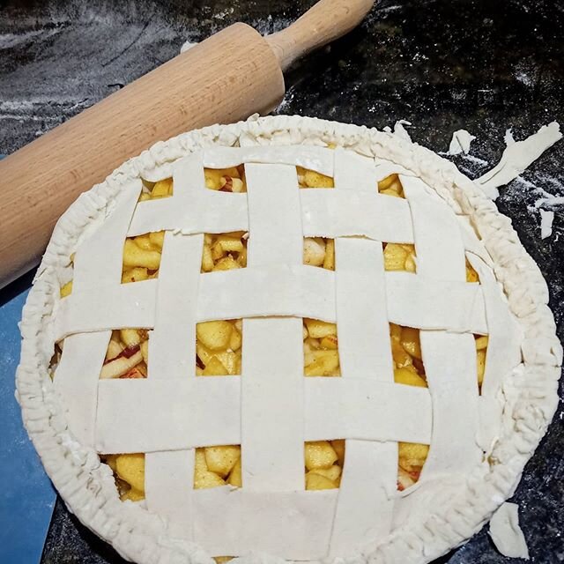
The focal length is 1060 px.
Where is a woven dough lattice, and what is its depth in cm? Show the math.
Location: (279, 350)
Edge pixels: (64, 353), (515, 346)
Apparent size = sqrt((515 - 64)**2 + (353 - 346)**2) = 451 px
Physical size ~ 22.8 cm
Distance = focal length * physical size / apparent size = 1060 * 22.8 / 451 = 53.6 cm
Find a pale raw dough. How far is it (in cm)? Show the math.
Location: (508, 531)
Edge pixels: (500, 505), (515, 557)
Apparent size = sqrt((515 - 500)**2 + (557 - 505)**2) = 54 px
Physical size ~ 3.1 cm
Distance = focal length * physical size / apparent size = 1060 * 3.1 / 54 = 60.9 cm
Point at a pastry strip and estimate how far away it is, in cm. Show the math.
Location: (278, 300)
Edge pixels: (60, 307), (483, 300)
Apparent size = sqrt((483 - 60)**2 + (307 - 300)**2) = 423 px
Physical size ~ 21.6 cm
Distance = focal length * physical size / apparent size = 1060 * 21.6 / 423 = 54.1 cm
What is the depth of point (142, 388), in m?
0.534
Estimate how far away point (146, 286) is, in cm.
54.9
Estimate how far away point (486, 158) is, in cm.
72.8
